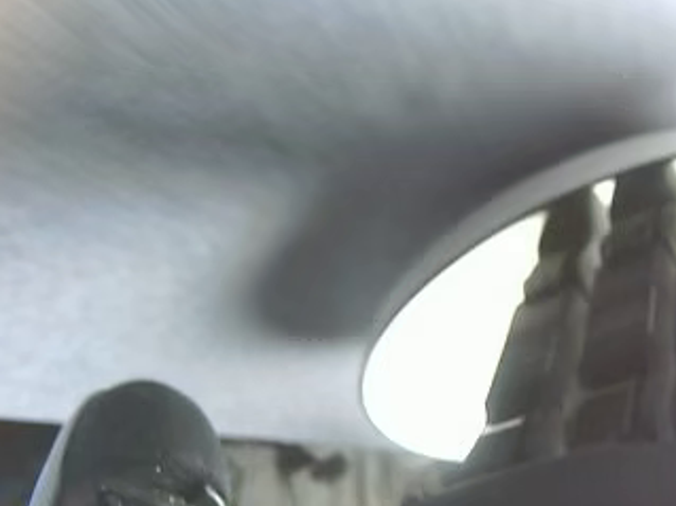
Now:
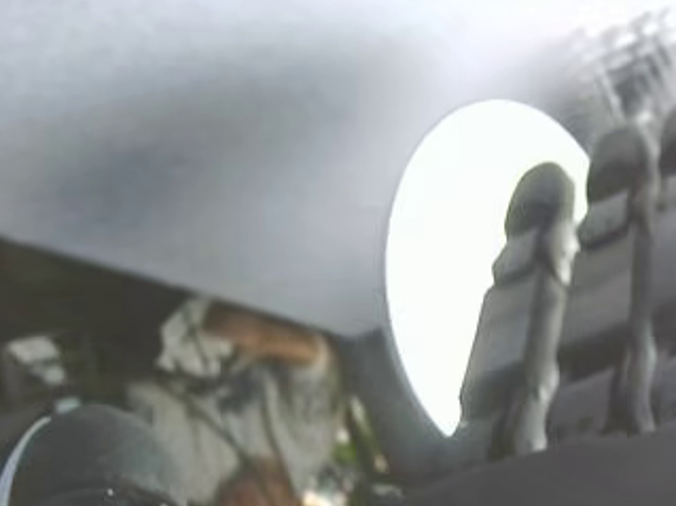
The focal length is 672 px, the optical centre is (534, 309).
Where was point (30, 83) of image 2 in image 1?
[154, 319]
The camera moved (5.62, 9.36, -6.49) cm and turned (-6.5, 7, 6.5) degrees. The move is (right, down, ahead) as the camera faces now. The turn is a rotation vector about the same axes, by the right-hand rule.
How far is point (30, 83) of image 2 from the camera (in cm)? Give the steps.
Same point in image 1: (154, 319)
Lens distortion: too large to triangulate
Estimated depth ~ 28.2 cm
